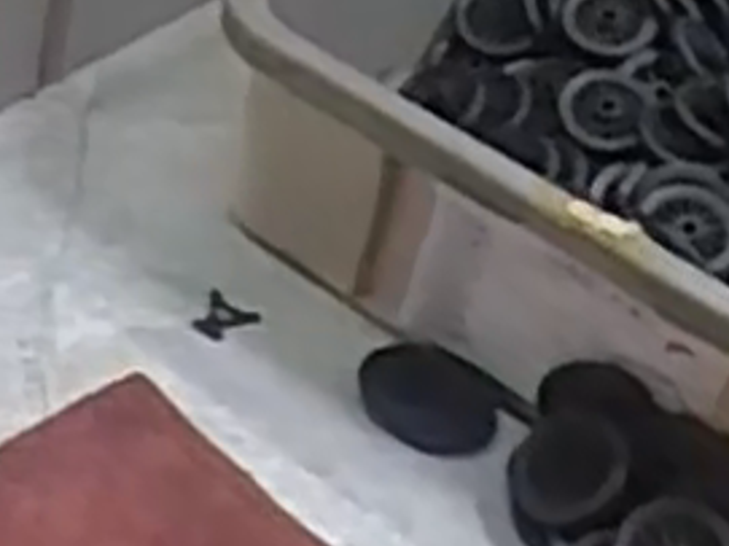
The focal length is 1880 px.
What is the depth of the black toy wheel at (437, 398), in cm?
64.3
